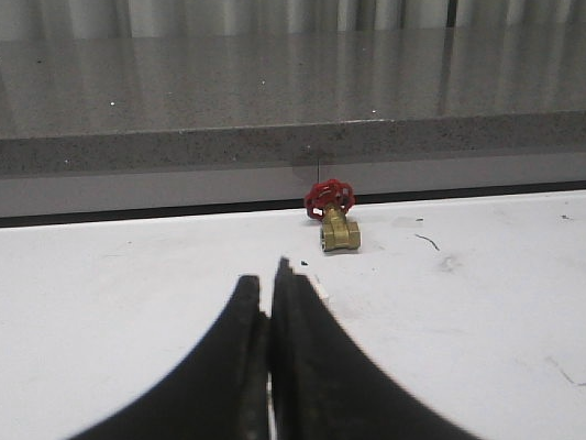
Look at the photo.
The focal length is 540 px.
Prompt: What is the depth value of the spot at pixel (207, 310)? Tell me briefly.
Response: Around 430 millimetres.

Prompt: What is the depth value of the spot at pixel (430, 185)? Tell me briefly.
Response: Around 603 millimetres.

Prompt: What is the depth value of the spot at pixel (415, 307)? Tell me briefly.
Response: Around 433 millimetres.

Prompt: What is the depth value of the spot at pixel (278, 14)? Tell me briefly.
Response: Around 1125 millimetres.

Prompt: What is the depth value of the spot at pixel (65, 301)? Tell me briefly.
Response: Around 439 millimetres.

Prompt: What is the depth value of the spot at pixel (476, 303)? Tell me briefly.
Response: Around 436 millimetres.

